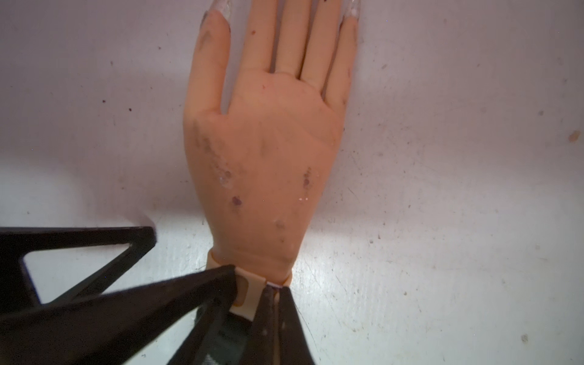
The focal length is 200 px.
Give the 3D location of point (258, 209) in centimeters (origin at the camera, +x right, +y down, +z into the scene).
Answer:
(-1.3, 1.3, 10.5)

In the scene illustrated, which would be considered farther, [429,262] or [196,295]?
[429,262]

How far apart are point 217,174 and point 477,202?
6.72 inches

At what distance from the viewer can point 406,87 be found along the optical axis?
0.134 metres

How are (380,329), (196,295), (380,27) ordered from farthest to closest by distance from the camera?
(380,329), (380,27), (196,295)

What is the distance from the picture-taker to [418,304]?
149mm

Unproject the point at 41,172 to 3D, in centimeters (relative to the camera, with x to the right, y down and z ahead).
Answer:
(-17.6, -0.7, 14.8)

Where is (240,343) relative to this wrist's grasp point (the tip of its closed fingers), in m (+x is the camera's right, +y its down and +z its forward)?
(-0.023, 0.026, 0.009)

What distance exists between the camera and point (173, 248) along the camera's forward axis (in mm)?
152

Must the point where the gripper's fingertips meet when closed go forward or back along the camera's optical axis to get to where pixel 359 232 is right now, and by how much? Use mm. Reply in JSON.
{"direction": "forward", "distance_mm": 50}

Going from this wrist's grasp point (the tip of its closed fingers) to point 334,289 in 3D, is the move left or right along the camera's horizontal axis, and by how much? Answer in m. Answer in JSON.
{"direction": "right", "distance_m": 0.036}

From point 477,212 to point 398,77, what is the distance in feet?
0.333

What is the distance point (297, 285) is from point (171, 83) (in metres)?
0.159

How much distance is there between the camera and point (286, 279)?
0.115m

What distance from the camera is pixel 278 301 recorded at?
0.281ft

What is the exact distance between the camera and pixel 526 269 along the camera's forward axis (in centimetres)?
14.3

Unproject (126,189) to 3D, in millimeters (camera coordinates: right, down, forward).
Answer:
(-114, 5, 147)

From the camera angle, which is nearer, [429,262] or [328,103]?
[328,103]

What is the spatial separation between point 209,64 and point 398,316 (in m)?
0.197

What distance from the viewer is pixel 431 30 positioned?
130 millimetres

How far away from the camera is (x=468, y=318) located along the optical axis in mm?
149

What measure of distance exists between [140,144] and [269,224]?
110 mm

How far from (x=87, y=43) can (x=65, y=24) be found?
1.8 centimetres

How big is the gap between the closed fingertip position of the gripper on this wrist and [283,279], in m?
0.018

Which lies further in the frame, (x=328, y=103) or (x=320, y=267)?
(x=320, y=267)

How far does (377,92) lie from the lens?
0.440 ft

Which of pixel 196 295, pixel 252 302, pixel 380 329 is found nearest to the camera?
pixel 196 295
